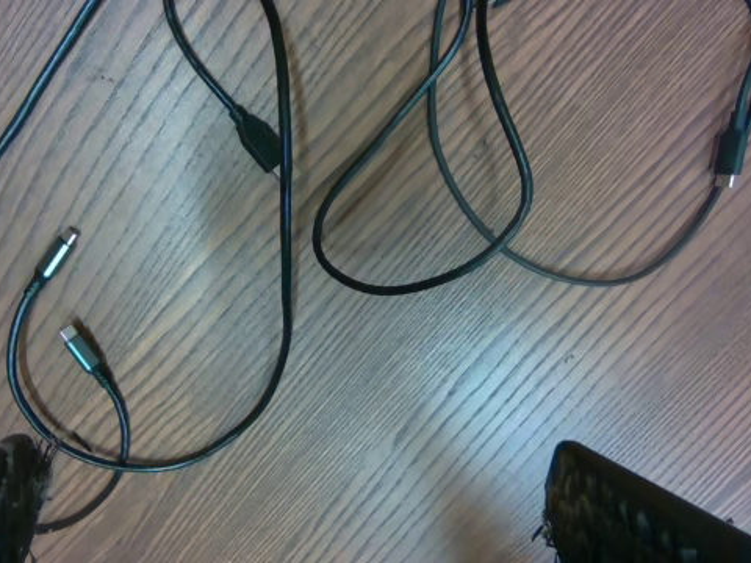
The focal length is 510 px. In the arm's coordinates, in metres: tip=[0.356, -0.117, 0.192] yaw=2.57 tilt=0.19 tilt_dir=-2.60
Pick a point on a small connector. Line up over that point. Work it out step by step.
Small connector: at (60, 249)
Spot straight below the gripper: (276, 250)
Error right in the picture ≈ -0.117 m
Error up in the picture ≈ 0.003 m
Picture right, in the arm's axes = (cos(yaw), sin(yaw)) = (cos(2.57), sin(2.57)) = (-0.841, 0.541)
Picture up, in the arm's axes = (-sin(yaw), cos(yaw)) = (-0.541, -0.841)
Move = error right × picture right + error up × picture up = -0.117 × (-0.841, 0.541) + 0.003 × (-0.541, -0.841) = (0.097, -0.066) m
Goal = tip + move = (0.356, -0.117) + (0.097, -0.066) = (0.453, -0.183) m
Length of the move = √(0.097² + (-0.066)²) = 0.117 m
Lined up before moving (within 0.02 m)? 0.117 ≥ 0.02, so no
